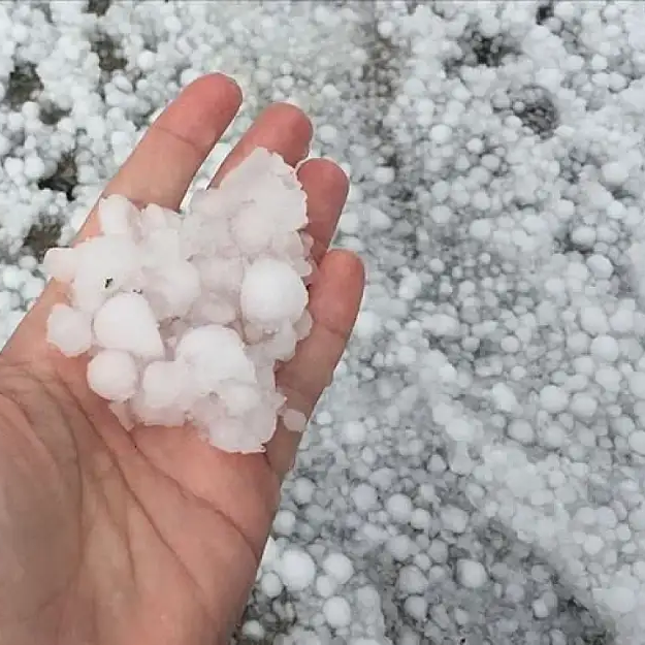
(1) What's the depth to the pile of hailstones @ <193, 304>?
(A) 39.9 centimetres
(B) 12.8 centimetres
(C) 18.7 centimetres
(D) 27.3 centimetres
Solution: A
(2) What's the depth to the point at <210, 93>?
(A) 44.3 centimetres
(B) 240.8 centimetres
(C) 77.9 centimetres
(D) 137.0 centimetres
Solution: A
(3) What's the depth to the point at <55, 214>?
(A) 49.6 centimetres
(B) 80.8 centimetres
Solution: A
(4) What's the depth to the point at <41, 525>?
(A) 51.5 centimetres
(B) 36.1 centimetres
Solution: B
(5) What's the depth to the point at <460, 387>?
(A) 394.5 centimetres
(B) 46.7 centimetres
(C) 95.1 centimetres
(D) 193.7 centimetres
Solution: B
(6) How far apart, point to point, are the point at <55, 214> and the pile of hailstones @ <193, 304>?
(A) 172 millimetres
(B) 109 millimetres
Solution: B
